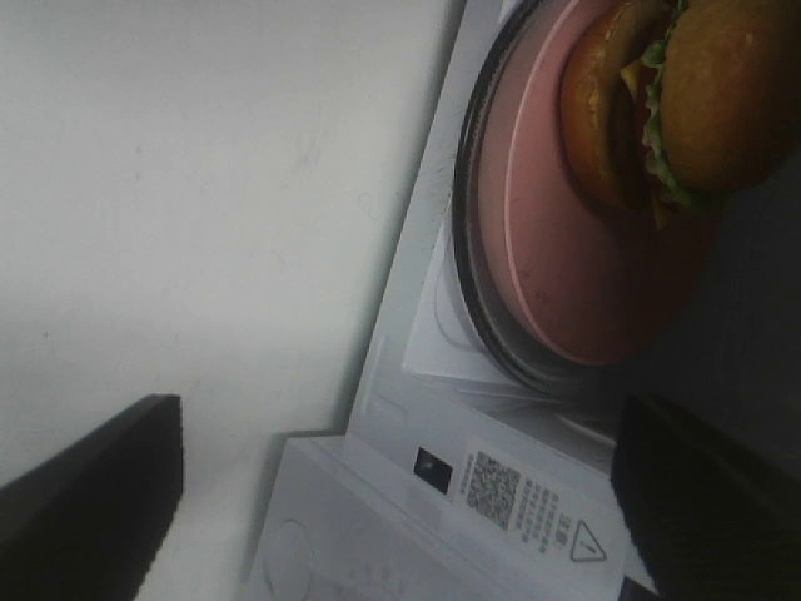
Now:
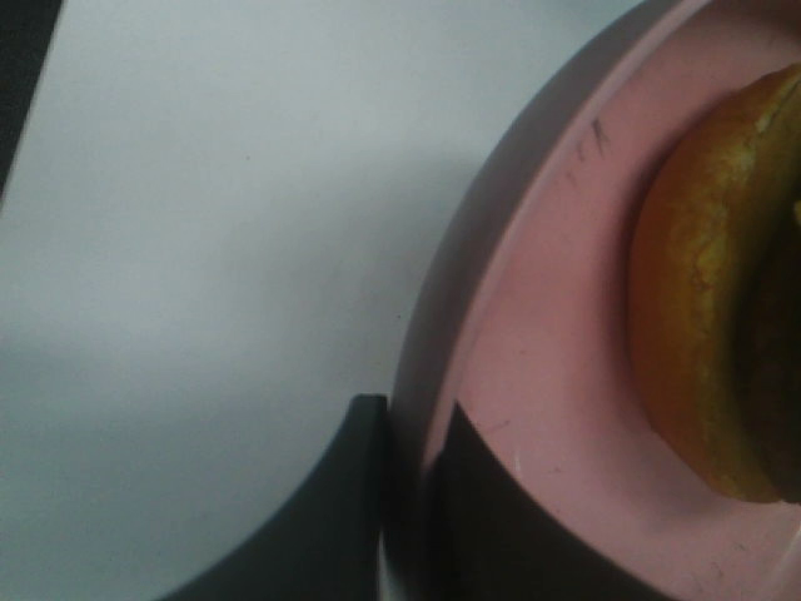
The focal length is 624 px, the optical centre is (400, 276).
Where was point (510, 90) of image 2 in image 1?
[10, 202]
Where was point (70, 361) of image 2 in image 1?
out of view
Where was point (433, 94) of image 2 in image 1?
out of view
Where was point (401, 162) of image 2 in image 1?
out of view
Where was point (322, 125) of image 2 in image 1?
out of view
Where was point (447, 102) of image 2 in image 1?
out of view
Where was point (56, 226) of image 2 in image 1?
out of view
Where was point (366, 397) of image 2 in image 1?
on the gripper
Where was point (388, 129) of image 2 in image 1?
out of view
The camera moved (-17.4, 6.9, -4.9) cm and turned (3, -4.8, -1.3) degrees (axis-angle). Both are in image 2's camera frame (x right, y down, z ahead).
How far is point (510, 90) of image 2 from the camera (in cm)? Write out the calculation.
Match in image 1: (10, 202)
Lens distortion: small
Without the rotation = (10, 202) rotated by (-3, 4.8, 1.3) degrees = (82, 230)
Parallax in x = 82 − 510 = -428 px
Pixels from centre = 82 − 400 = -318 px
Depth = (focal length × move right − pixels from centre × move ahead) ÷ parallax = (624 × (-17.4) − (-318) × (-4.9)) ÷ (-428) = (-10857.6 − 1558.2) ÷ (-428) = -12415.8 ÷ (-428) = 29.0 cm
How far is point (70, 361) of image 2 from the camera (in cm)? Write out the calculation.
Match in image 1: out of view, so can't triangulate
Depth ≈ 20.6 cm
